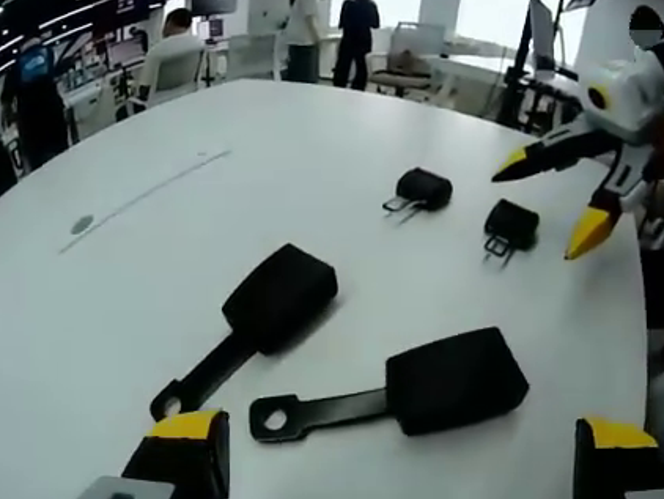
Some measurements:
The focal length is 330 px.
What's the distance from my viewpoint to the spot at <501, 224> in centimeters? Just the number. 28.6
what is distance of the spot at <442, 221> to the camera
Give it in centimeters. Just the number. 32.1
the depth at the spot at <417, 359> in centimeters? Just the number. 17.2
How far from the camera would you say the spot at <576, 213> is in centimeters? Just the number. 33.8
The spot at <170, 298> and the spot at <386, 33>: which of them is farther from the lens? spot at <386, 33>
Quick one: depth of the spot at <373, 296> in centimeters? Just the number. 24.6
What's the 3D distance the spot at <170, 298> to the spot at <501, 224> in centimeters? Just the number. 30.3
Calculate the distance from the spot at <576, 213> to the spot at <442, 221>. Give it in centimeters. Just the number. 19.9
